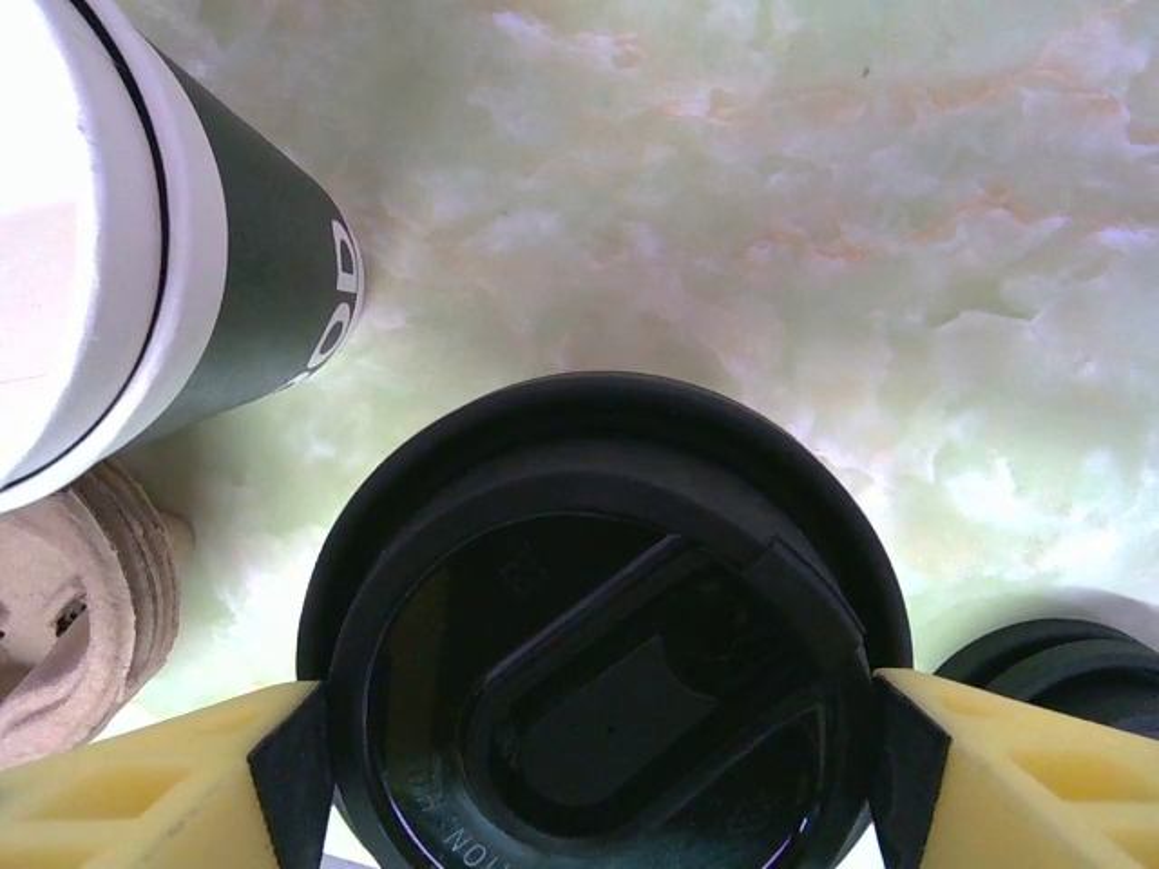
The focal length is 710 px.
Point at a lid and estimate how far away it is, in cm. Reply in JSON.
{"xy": [593, 659], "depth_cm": 8.7}
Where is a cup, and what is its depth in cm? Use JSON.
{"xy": [183, 270], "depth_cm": 9.9}
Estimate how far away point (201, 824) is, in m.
0.06
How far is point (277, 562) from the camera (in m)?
0.22
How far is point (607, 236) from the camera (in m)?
0.20
